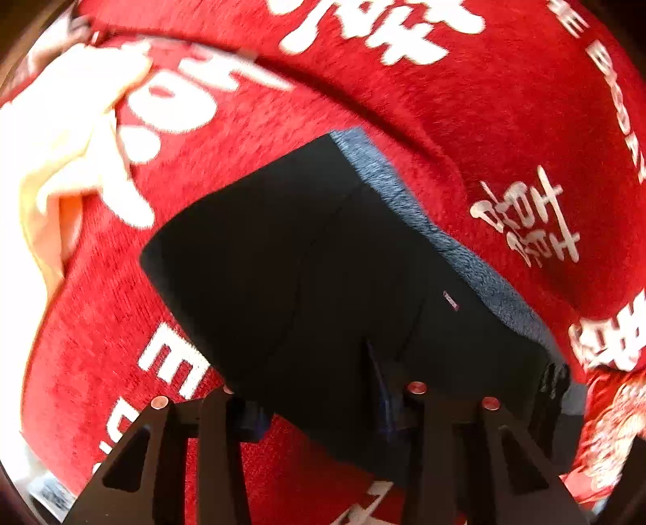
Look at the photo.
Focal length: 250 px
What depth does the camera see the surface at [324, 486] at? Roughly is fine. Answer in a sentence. The surface at [324, 486] sits 5 inches from the camera.
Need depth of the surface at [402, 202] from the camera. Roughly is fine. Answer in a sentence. The distance between the lens and the surface at [402, 202] is 7 inches.
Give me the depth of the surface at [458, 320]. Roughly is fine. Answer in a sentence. Looking through the camera, the surface at [458, 320] is about 7 inches away.
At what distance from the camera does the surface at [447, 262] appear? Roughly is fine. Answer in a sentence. The distance from the camera to the surface at [447, 262] comes out to 7 inches.
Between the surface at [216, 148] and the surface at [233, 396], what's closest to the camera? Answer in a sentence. Checking the surface at [216, 148] against the surface at [233, 396], the one with less depth is the surface at [233, 396].
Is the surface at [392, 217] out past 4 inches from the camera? yes
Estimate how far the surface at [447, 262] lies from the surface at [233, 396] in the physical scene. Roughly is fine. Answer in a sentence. Taking depth into account, the surface at [233, 396] and the surface at [447, 262] are 7 inches apart.
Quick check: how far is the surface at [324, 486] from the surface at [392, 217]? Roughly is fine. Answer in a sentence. The distance separating the surface at [324, 486] and the surface at [392, 217] is roughly 8 inches.
